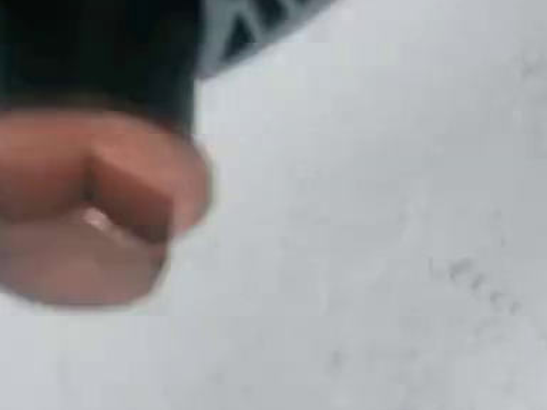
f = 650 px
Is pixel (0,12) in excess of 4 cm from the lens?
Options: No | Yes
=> Yes
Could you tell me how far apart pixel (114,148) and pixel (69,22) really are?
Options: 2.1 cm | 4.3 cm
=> 2.1 cm
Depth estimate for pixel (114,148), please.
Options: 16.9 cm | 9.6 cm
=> 9.6 cm
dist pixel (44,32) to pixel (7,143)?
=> 1.8 cm.
